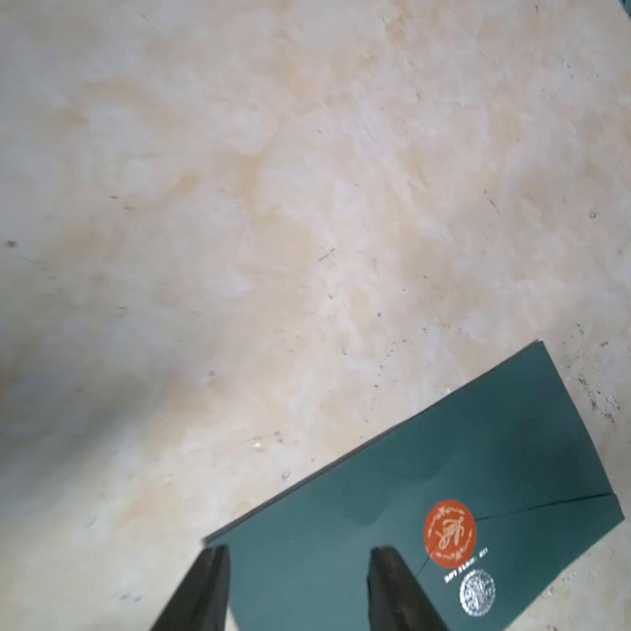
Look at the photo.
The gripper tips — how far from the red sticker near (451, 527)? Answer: Approximately 5.6 inches
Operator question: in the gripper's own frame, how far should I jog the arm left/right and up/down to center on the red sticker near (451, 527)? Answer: 2.9 inches right and 3.5 inches down
